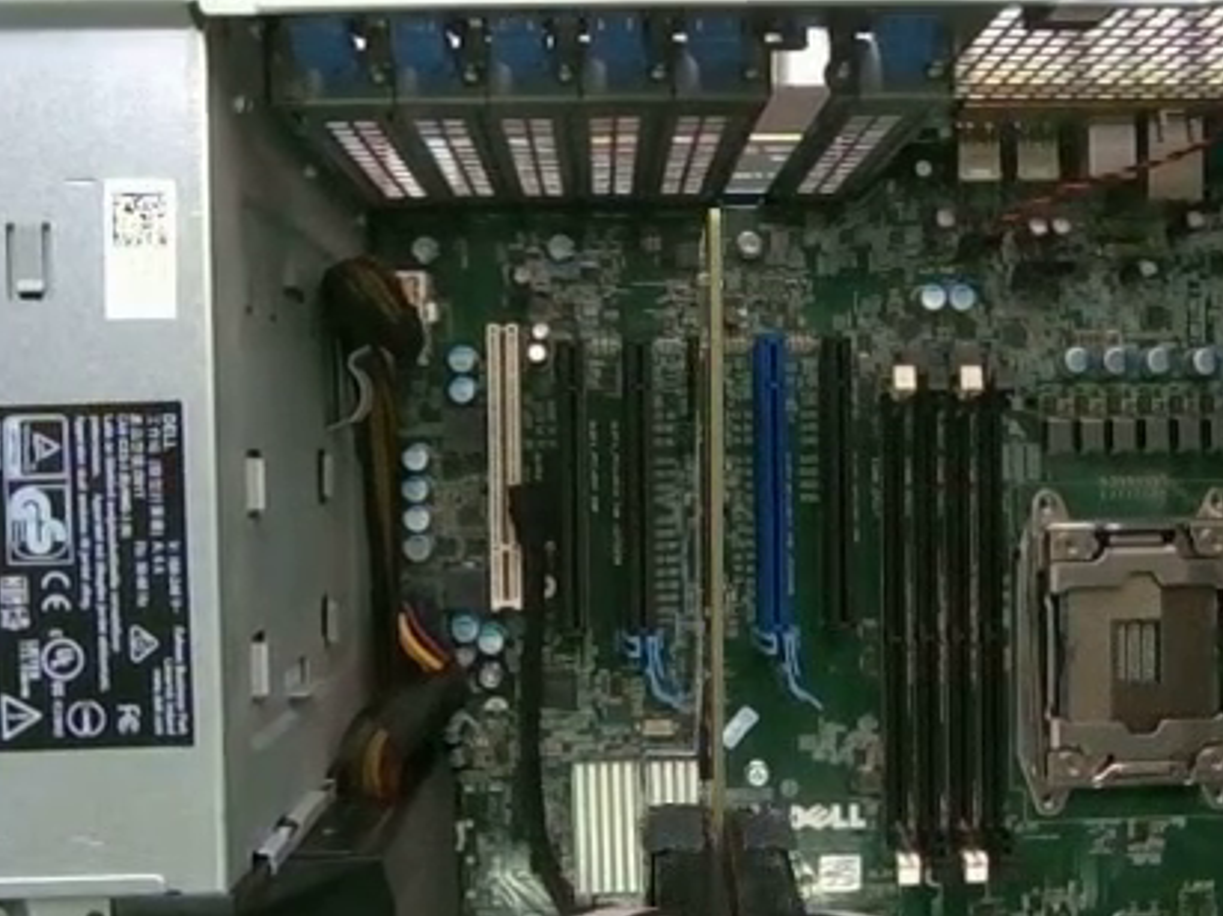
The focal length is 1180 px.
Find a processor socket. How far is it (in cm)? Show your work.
Location: (1138, 608)
Opposite edges: (1134, 526), (1139, 787)
Size in the image = √((1139 - 1134)² + (787 - 526)²) = 261 px
Actual size ≈ 8.3 cm
Distance from the camera = focal length · actual size / size in the image = 1180 · 8.3 / 261 = 37.5 cm
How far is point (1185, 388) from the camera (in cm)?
37.4
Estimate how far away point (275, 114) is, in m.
0.26
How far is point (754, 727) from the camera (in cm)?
37.0
